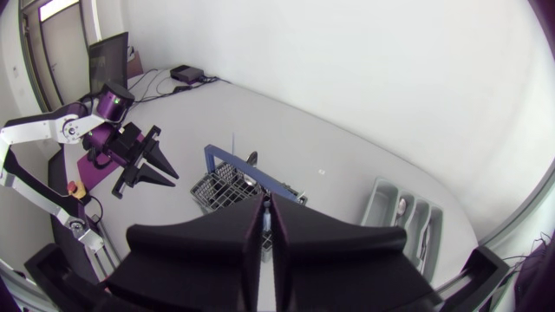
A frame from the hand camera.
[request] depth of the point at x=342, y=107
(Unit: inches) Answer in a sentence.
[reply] The point at x=342, y=107 appears at a camera distance of 29.5 in.
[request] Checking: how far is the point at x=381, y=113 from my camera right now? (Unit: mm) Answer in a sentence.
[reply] In this image, the depth of the point at x=381, y=113 is roughly 655 mm.
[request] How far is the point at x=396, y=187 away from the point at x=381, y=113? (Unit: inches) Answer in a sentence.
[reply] Going straight from the point at x=396, y=187 to the point at x=381, y=113 covers 11.7 in.
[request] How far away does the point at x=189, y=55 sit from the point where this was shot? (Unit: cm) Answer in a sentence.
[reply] The depth of the point at x=189, y=55 is 117.2 cm.
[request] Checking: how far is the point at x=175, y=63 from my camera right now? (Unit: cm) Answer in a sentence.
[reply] From where the picture was taken, the point at x=175, y=63 is about 134.0 cm away.
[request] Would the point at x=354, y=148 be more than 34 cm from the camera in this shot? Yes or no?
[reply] yes
